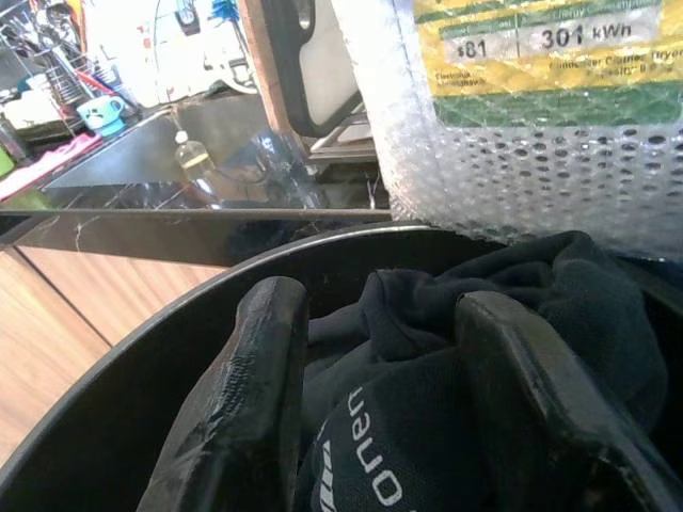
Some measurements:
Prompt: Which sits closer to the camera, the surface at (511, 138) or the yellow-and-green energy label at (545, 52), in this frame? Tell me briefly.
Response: Closer: the yellow-and-green energy label at (545, 52)

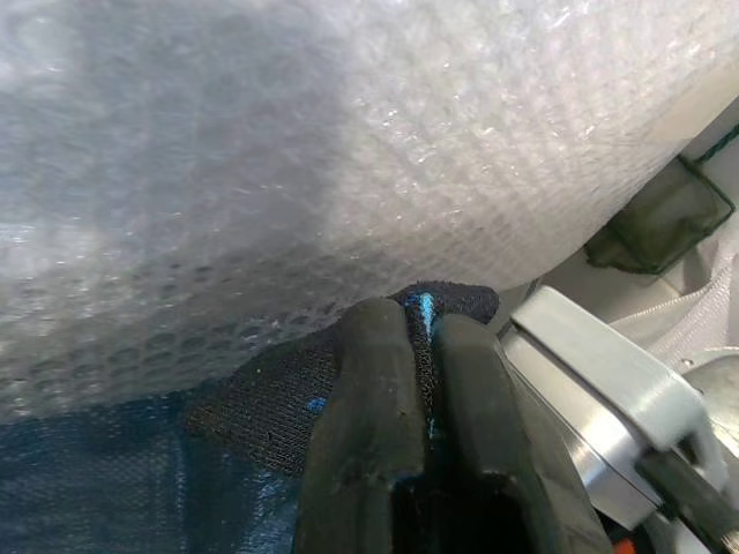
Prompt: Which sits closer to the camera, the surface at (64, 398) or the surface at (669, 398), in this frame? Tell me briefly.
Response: Closer: the surface at (669, 398)

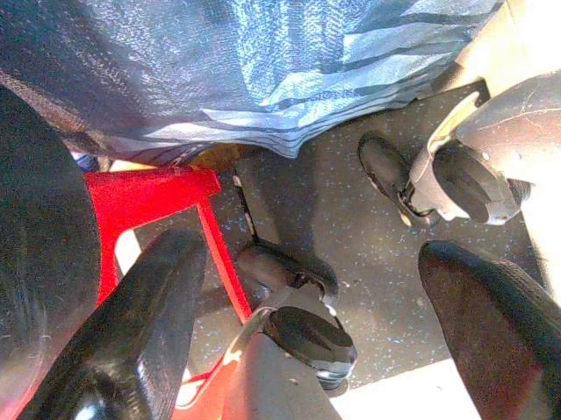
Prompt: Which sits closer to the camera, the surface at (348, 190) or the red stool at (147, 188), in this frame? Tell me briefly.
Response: Closer: the red stool at (147, 188)

